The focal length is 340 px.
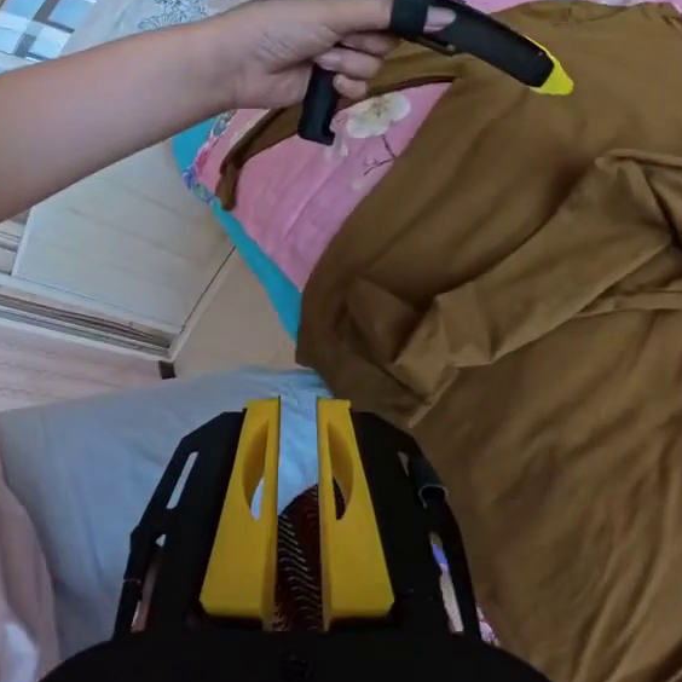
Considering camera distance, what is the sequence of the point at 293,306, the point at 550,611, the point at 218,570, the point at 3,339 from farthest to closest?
1. the point at 3,339
2. the point at 293,306
3. the point at 550,611
4. the point at 218,570

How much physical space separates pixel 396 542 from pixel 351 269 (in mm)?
250

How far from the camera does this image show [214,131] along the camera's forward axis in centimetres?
70.7

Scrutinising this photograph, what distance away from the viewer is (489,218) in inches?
8.91

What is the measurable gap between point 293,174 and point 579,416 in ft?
1.332

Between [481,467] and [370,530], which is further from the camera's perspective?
[481,467]

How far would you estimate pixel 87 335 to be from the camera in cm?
131.1

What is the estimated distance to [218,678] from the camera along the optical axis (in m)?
0.032

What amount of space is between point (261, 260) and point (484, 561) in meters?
0.431

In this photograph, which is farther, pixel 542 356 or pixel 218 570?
pixel 542 356

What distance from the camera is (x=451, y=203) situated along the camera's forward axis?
0.813 ft

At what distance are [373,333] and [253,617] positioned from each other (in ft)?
0.721

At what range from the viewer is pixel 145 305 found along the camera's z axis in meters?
1.471

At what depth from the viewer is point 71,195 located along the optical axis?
3.227 ft

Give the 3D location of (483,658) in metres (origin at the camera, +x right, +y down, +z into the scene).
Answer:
(0.026, 0.050, 0.038)

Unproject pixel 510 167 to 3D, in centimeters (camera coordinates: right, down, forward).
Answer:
(12.9, -13.2, 22.8)

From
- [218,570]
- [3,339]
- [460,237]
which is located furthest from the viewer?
[3,339]

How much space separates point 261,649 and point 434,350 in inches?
8.12

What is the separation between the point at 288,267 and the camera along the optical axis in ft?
1.279

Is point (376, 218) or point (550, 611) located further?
point (376, 218)

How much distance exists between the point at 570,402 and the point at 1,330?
1701 mm

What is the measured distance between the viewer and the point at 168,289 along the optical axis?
1482 mm

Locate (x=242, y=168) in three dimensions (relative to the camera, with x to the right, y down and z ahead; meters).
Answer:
(-0.151, -0.287, 0.514)
